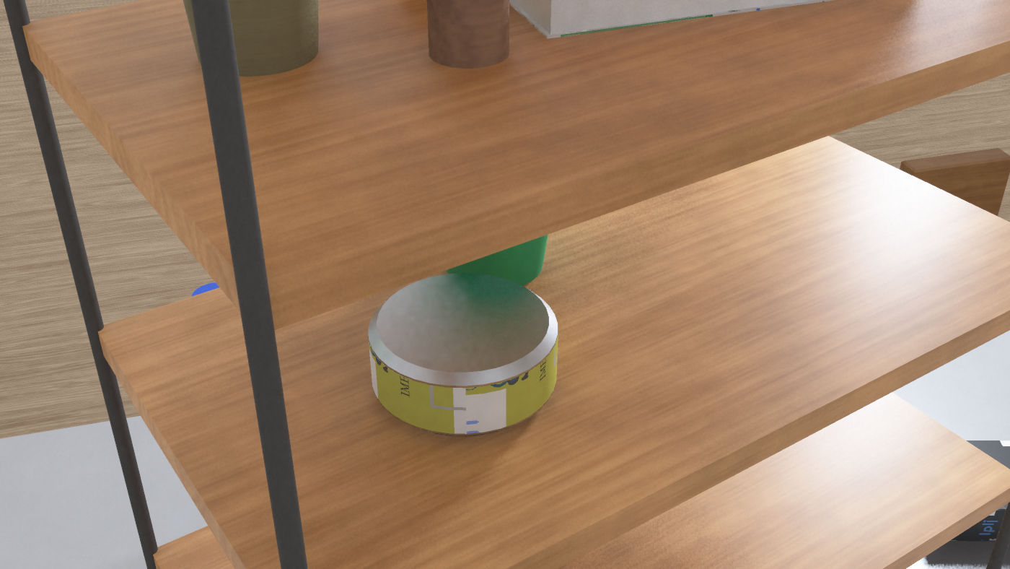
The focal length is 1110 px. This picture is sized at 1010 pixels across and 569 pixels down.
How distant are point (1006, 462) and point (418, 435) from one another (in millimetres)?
615

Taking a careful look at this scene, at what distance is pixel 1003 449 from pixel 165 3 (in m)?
0.750

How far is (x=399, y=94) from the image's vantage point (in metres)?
0.403

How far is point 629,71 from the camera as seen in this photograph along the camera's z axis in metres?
0.421

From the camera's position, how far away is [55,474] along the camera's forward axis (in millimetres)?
938

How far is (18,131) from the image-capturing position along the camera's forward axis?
326.2 cm

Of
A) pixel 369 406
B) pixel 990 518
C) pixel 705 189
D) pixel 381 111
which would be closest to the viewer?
pixel 381 111

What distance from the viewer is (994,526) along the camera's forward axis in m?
0.864

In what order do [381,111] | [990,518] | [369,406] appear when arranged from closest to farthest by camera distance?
[381,111], [369,406], [990,518]

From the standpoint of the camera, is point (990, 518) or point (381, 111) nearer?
point (381, 111)

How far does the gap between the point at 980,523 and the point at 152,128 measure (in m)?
0.730

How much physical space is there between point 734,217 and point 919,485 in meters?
0.206

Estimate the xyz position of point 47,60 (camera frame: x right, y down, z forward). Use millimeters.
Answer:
(-180, -88, 438)

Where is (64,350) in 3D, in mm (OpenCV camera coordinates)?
(-937, 140, 2359)

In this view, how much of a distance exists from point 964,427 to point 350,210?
0.814m

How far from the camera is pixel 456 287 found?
1.695ft

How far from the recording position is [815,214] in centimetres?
64.5

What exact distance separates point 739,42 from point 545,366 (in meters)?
0.157

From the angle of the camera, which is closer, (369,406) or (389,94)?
(389,94)

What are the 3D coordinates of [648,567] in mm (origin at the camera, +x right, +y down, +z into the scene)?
(81, 159, 625)

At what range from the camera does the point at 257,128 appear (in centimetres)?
37.9

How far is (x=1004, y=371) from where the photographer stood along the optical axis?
41.62 inches

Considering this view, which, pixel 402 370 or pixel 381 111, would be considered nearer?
pixel 381 111
